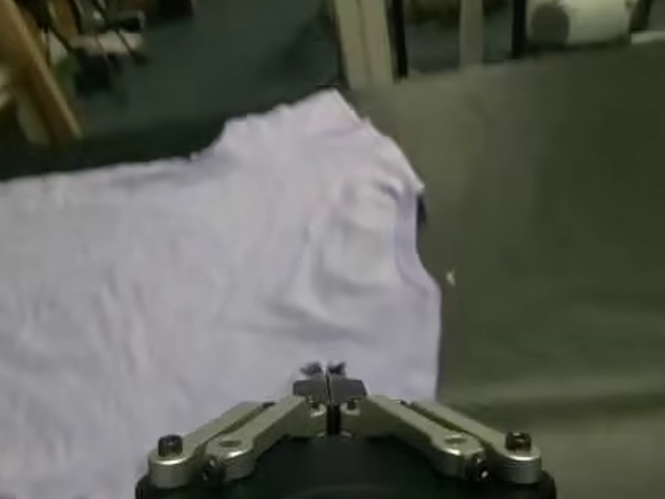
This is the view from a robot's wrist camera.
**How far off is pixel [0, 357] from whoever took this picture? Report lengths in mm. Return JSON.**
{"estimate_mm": 392}

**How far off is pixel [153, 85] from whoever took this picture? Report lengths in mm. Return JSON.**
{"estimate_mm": 3469}

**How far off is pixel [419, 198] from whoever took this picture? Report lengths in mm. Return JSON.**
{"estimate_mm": 474}

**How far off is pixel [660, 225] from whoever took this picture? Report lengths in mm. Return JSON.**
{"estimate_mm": 396}

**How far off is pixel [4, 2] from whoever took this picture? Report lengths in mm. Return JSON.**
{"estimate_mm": 1072}

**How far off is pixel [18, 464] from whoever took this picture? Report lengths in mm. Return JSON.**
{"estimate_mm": 313}

